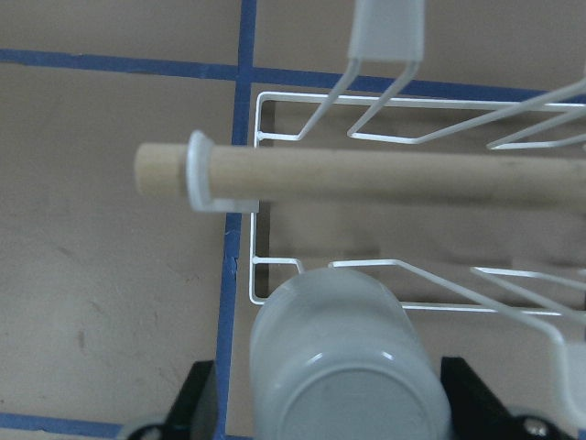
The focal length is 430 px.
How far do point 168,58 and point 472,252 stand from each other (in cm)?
23.5

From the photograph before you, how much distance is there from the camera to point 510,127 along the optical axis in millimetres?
276

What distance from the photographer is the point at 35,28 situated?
11.04 inches

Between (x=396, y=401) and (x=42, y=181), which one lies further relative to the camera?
(x=42, y=181)

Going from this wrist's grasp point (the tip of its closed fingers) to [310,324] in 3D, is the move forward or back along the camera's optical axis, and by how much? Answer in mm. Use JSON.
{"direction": "back", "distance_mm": 26}

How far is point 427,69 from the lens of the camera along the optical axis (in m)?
0.277

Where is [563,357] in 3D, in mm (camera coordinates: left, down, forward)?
(-76, 39, 120)

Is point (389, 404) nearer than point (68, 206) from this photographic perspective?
Yes

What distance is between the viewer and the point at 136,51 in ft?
0.917

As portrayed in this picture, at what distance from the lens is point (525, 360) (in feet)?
0.901

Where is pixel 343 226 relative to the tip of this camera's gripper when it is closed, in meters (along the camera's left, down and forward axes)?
(-0.020, -0.053, 0.116)

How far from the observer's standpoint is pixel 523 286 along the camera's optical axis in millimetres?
275

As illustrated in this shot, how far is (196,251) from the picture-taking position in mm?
278

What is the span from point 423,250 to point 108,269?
206mm

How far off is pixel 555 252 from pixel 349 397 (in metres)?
0.221

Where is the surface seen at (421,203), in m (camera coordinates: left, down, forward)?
(-0.031, -0.004, 0.104)

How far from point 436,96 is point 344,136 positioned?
2.55 inches

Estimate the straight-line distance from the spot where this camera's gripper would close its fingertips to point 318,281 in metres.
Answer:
0.034

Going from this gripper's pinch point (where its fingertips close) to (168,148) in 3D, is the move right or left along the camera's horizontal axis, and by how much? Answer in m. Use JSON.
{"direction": "left", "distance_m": 0.043}

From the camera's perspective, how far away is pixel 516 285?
0.275m

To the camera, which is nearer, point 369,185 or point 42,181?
point 369,185

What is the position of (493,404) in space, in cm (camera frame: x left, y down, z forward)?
(-5.4, 5.0, 11.5)

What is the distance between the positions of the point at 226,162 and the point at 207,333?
7.91 inches

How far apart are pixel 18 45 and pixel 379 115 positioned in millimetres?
243

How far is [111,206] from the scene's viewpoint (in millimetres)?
279
